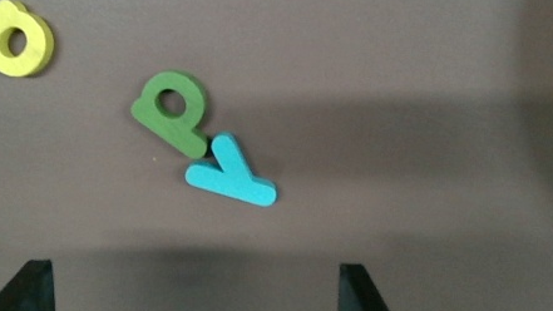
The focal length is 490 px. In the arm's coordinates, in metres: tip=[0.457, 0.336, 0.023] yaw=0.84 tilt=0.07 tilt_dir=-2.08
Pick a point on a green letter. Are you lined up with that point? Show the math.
Green letter: at (169, 105)
Spot straight below the gripper: (210, 237)
Offset right in the picture ≈ -0.014 m
Offset up in the picture ≈ 0.055 m
Picture right, in the arm's axes = (cos(yaw), sin(yaw)) = (cos(0.84), sin(0.84)) = (0.667, 0.745)
Picture up, in the arm's axes = (-sin(yaw), cos(yaw)) = (-0.745, 0.667)
Move = offset right · picture right + offset up · picture up = -0.014 · (0.667, 0.745) + 0.055 · (-0.745, 0.667) = (-0.050, 0.026) m
New position = tip + move = (0.457, 0.336) + (-0.050, 0.026) = (0.407, 0.362) m
Distance to move = √((-0.050)² + 0.026²) = 0.056 m
Lined up (within 0.02 m)? 0.056 ≥ 0.02, so no
